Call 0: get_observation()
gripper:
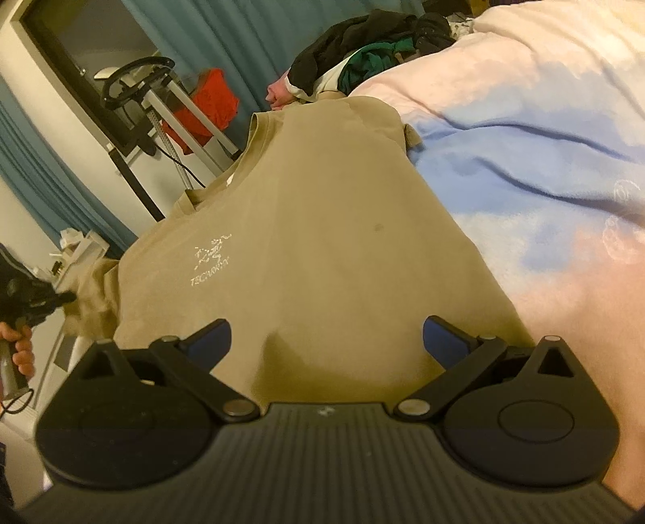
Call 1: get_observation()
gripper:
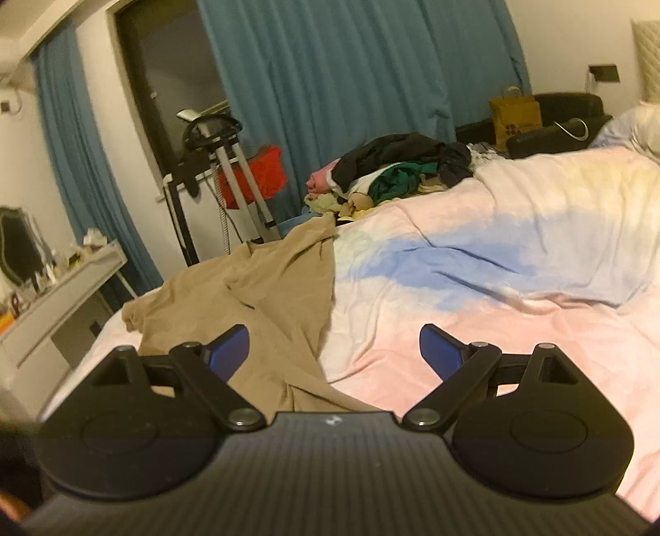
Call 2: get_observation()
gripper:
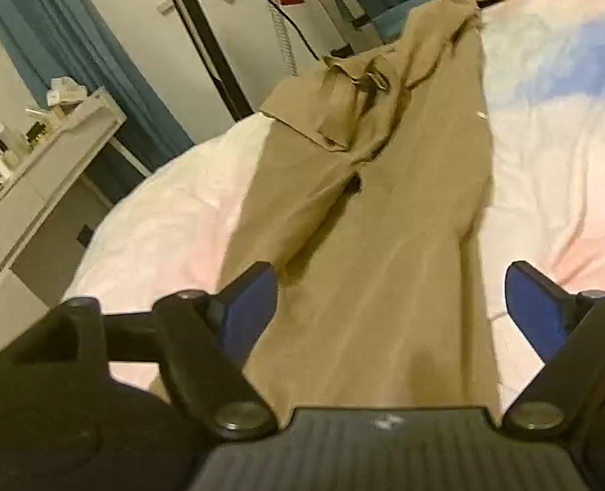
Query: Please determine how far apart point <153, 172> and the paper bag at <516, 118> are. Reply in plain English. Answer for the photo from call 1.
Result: A straight line from point <153, 172> to the paper bag at <516, 118> would be 209 centimeters long.
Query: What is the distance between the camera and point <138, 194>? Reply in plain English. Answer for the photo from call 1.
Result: The camera sees point <138, 194> at a depth of 165 centimeters.
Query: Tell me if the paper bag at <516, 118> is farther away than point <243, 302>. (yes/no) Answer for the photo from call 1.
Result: Yes.
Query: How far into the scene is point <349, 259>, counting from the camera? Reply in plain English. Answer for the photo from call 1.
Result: As far as I can tell, point <349, 259> is 53 centimeters from the camera.
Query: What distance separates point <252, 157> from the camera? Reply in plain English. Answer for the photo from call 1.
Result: Measured from the camera, point <252, 157> is 126 centimeters away.
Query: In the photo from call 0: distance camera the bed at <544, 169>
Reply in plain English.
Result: Seen from the camera, the bed at <544, 169> lies at a depth of 15 centimeters.
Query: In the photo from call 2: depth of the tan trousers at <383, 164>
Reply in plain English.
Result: The z-distance from the camera to the tan trousers at <383, 164> is 41 centimeters.
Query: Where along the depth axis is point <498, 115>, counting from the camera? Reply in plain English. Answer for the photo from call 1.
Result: The distance from the camera to point <498, 115> is 132 centimeters.
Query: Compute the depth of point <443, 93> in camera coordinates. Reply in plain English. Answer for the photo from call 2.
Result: The camera's distance to point <443, 93> comes out to 42 centimeters.
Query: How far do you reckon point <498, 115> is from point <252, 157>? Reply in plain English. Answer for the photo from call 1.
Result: The straight-line distance between point <498, 115> and point <252, 157> is 125 centimeters.
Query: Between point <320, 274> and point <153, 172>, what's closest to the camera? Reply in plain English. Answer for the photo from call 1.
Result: Checking point <320, 274> against point <153, 172>, the one with less depth is point <320, 274>.
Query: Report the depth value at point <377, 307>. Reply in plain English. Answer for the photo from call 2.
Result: Point <377, 307> lies at roughly 31 centimeters from the camera.
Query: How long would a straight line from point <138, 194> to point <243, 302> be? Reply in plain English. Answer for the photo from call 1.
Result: The segment joining point <138, 194> and point <243, 302> has a length of 167 centimeters.
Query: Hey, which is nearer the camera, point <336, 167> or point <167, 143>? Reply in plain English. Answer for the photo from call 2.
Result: From the camera's viewpoint, the closer of point <336, 167> and point <167, 143> is point <336, 167>.
